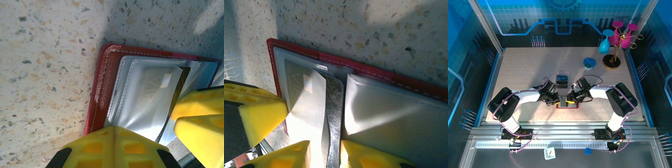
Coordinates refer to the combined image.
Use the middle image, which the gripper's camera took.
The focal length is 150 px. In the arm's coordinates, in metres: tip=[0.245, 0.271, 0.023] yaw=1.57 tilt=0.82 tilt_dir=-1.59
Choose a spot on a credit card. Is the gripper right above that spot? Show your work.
Credit card: at (333, 109)
Spot straight below the gripper: (333, 142)
Offset right in the picture ≈ 0.000 m
Offset up in the picture ≈ 0.024 m
Picture right, in the arm's axes = (cos(yaw), sin(yaw)) = (cos(1.57), sin(1.57)) = (0.001, 1.000)
Picture up, in the arm's axes = (-sin(yaw), cos(yaw)) = (-1.000, 0.001)
Move = offset right × picture right + offset up × picture up = 0.000 × (0.001, 1.000) + 0.024 × (-1.000, 0.001) = (-0.024, 0.000) m
Target = tip + move = (0.245, 0.271) + (-0.024, 0.000) = (0.221, 0.271) m
Distance to move = √((-0.024)² + 0.000²) = 0.024 m
Lined up (within 0.02 m)? 0.024 ≥ 0.02, so no
